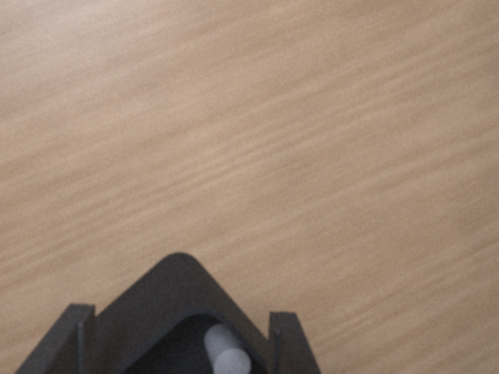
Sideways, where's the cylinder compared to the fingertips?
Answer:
Right 0.019 meters.
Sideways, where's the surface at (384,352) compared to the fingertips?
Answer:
Right 0.129 meters.
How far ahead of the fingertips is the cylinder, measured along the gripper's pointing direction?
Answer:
Around 0.073 meters.
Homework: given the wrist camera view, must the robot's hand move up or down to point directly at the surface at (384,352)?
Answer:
Down.
